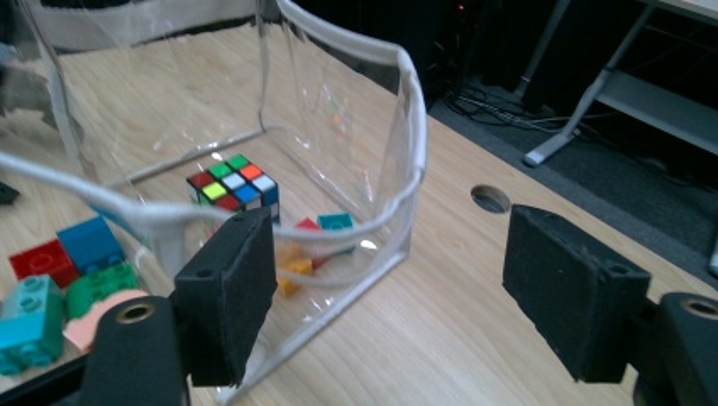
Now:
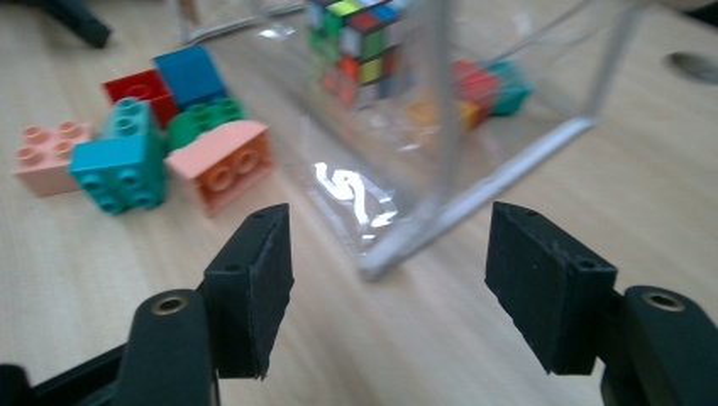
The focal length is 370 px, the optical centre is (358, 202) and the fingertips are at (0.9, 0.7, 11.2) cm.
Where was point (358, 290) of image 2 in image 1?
out of view
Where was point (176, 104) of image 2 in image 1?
[76, 267]
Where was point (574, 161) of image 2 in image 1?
[388, 289]
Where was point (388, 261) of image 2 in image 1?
[236, 393]
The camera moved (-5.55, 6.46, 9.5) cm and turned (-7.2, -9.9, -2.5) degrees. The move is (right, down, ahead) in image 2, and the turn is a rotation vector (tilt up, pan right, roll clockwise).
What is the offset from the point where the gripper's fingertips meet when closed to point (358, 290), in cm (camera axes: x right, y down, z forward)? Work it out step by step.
Match in image 1: out of view, so can't triangulate
Estimated depth ≈ 17.4 cm
Right of the camera = (x - centre x) × depth / focal length = (358 - 358) × 17.4 / 370 = 0.0 cm
Down from the camera = (y - centre y) × depth / focal length = (290 - 202) × 17.4 / 370 = 4.1 cm
Offset = (right, down, depth) - fingertips = (0.0, 4.1, 17.4) - (0.9, 0.7, 11.2) = (-0.9, 3.4, 6.2) cm
Between the fingers? no
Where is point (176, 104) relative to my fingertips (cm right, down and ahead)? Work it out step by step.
Match in image 1: (76, 267)
Lens distortion: small
With the camera's turn undone = (76, 267) rotated by (7.2, 9.9, 2.5) degrees = (167, 206)
Disparity in y = 206 - 104 = 102 px
Pixels from centre = 206 - 202 = 4 px
Depth = (focal length × move down - pixels from centre × move ahead) / disparity = (370 × 6.46 - 4 × 9.5) / 102 = (2390.2 - 38) / 102 = 2352.2 / 102 = 23.1 cm
Right of the camera = (x - centre x) × depth / focal length = (176 - 358) × 23.1 / 370 = -11.4 cm
Down from the camera = (y - centre y) × depth / focal length = (104 - 202) × 23.1 / 370 = -6.1 cm
Offset = (right, down, depth) - fingertips = (-11.4, -6.1, 23.1) - (0.9, 0.7, 11.2) = (-12.3, -6.8, 11.9) cm
Between the fingers? no
